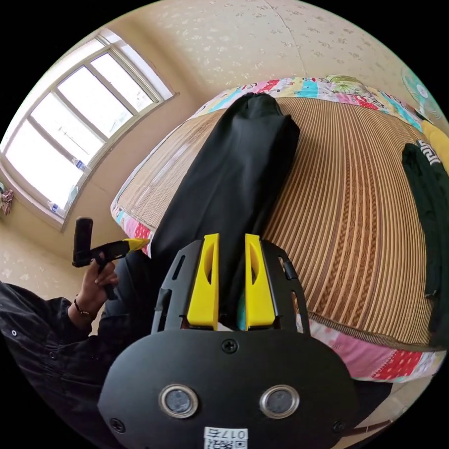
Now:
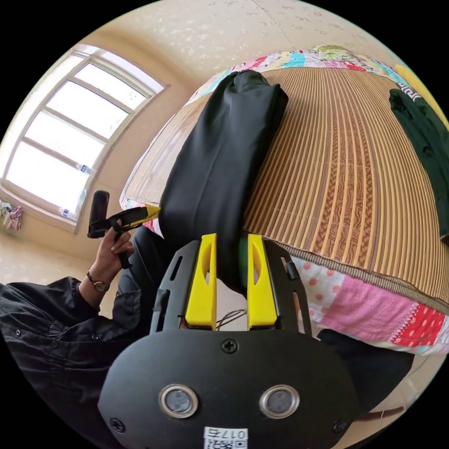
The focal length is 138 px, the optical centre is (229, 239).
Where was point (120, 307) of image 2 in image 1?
[108, 328]
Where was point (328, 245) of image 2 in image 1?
[329, 307]
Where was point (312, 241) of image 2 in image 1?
[316, 302]
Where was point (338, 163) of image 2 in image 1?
[348, 224]
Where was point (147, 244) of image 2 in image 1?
[139, 266]
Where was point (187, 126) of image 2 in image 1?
[194, 142]
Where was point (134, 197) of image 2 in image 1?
[127, 209]
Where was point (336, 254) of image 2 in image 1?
[335, 316]
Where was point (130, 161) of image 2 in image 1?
[127, 166]
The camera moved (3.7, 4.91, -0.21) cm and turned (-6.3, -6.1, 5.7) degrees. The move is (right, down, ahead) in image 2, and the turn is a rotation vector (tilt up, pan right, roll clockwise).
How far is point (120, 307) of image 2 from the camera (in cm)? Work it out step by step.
Match in image 1: (108, 328)
Lens distortion: too large to triangulate
Estimated depth ≈ 28.8 cm
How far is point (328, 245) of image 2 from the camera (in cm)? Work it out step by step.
Match in image 1: (329, 307)
Lens distortion: too large to triangulate
Estimated depth ≈ 12.6 cm
